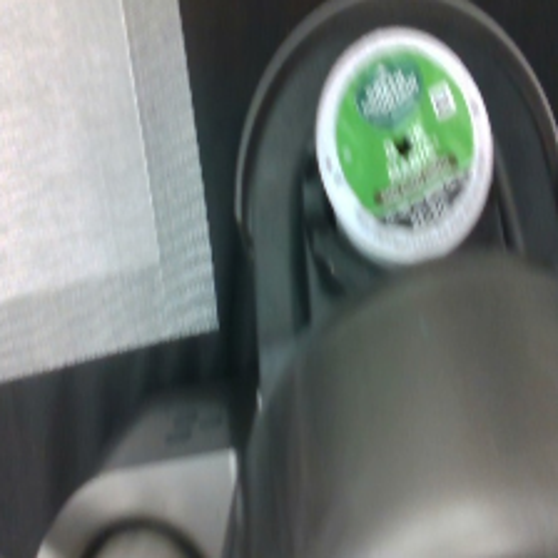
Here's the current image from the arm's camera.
### Checking: how far is pixel (250, 302) from my camera right now, in centimetres? Tell me briefly.
About 48.0 centimeters from the camera.

### What is the distance between the camera and pixel (270, 56), in centimetres? Tell me briefly.
I'd estimate 46.0 centimeters.

### Determine whether pixel (28, 320) is positioned at a distance of less than 23 centimeters from the camera. Reply YES or NO.
NO.

### How long would a straight line from pixel (250, 302) to pixel (516, 51) be, in centimetres? Tell me briefly.
Looks like 23.3 centimeters.

